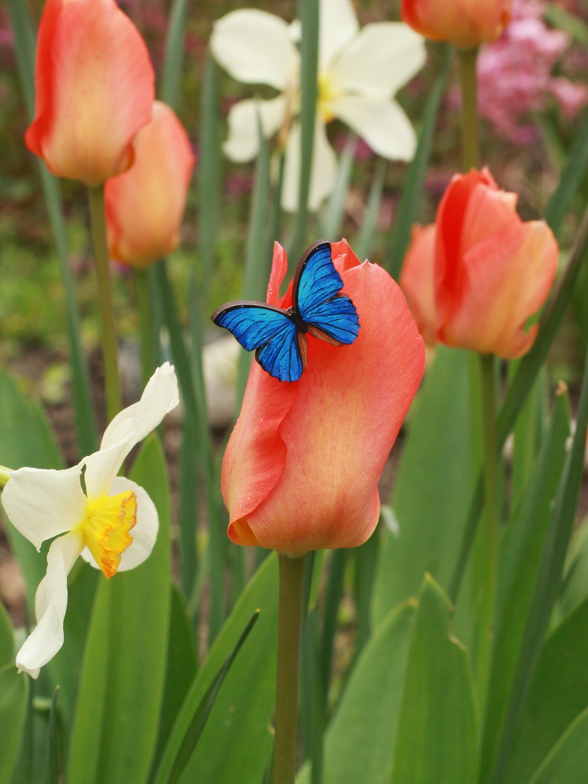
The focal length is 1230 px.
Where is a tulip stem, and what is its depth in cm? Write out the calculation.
Pixel: (488, 526)
Opposite edges: (483, 702), (490, 354)
Size in pixels = √((490 − 483)² + (702 − 354)²) = 348 px
Physical size ≈ 12.6 cm
Depth = focal length × physical size / size in pixels = 1230 × 12.6 / 348 = 44.5 cm
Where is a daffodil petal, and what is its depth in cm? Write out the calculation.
Pixel: (50, 605)
Opposite edges: (31, 676), (71, 531)
Size in pixels = √((71 − 31)² + (676 − 531)²) = 150 px
Physical size ≈ 3.4 cm
Depth = focal length × physical size / size in pixels = 1230 × 3.4 / 150 = 27.9 cm
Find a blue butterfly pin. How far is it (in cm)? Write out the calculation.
Pixel: (297, 320)
Opposite edges: (247, 350), (341, 285)
Size in pixels = √((341 − 247)² + (350 − 285)²) = 114 px
Physical size ≈ 2.4 cm
Depth = focal length × physical size / size in pixels = 1230 × 2.4 / 114 = 25.9 cm
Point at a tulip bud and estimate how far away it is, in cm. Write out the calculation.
Pixel: (324, 423)
Opposite edges: (273, 548), (385, 273)
Size in pixels = √((385 − 273)² + (548 − 273)²) = 297 px
Physical size ≈ 6.6 cm
Depth = focal length × physical size / size in pixels = 1230 × 6.6 / 297 = 27.3 cm
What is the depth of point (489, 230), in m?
0.40
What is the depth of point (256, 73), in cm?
60.6
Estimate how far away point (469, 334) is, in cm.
40.5
